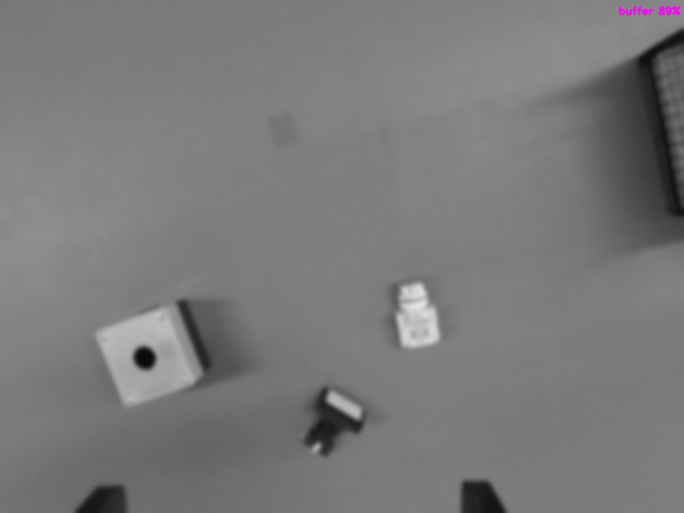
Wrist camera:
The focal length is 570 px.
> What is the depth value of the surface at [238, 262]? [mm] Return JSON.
{"answer_mm": 565}
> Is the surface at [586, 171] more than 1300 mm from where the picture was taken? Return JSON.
{"answer": false}
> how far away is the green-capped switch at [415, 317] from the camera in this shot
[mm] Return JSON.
{"answer_mm": 538}
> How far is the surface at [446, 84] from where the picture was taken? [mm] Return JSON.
{"answer_mm": 549}
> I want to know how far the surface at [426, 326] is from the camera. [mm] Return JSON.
{"answer_mm": 539}
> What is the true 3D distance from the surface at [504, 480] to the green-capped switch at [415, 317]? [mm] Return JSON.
{"answer_mm": 202}
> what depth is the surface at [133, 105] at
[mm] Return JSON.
{"answer_mm": 557}
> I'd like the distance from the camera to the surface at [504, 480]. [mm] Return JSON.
{"answer_mm": 576}
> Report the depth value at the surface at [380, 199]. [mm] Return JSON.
{"answer_mm": 558}
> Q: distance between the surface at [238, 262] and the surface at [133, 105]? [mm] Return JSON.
{"answer_mm": 184}
